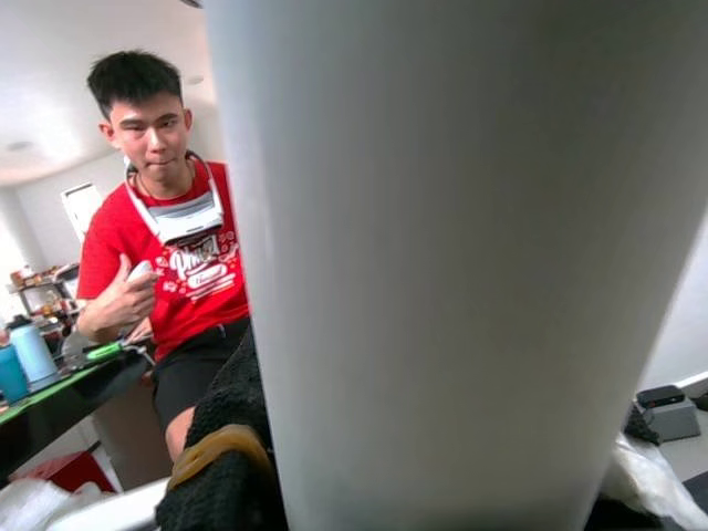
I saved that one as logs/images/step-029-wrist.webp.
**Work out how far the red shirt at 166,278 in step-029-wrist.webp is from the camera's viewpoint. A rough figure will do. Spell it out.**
Ninety-nine centimetres

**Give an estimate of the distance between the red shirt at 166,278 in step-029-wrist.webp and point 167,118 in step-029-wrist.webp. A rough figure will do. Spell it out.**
Thirty-four centimetres

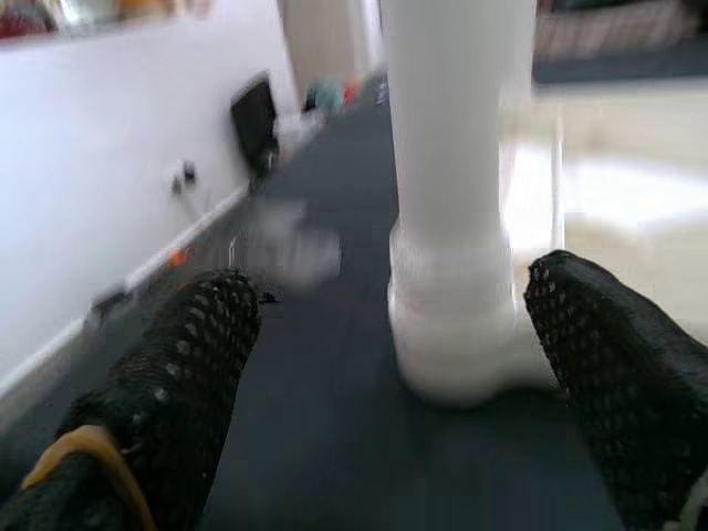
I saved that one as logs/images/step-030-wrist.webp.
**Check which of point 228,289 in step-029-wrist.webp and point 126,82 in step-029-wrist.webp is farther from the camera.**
Point 228,289 in step-029-wrist.webp

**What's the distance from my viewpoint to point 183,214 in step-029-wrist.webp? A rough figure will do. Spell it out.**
Ninety-nine centimetres

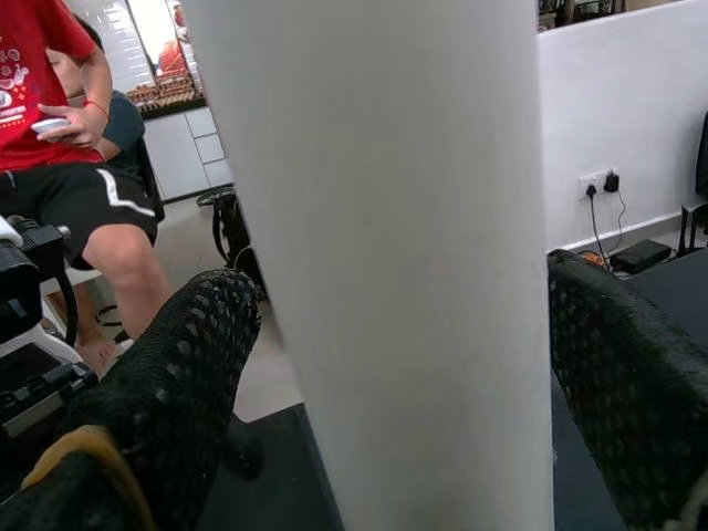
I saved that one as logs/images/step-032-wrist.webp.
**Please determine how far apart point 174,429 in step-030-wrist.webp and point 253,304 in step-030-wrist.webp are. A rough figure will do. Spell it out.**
Four centimetres

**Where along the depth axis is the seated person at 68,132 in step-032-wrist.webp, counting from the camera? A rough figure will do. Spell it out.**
Ninety-eight centimetres

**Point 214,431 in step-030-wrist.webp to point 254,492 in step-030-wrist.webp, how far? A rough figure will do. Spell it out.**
Nine centimetres

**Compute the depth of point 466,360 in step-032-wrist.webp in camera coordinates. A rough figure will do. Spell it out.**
Six centimetres

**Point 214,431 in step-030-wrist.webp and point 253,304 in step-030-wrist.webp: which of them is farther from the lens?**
Point 253,304 in step-030-wrist.webp

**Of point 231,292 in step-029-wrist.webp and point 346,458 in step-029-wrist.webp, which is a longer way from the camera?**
Point 231,292 in step-029-wrist.webp

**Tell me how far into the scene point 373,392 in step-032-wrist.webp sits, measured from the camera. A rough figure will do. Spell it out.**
Six centimetres

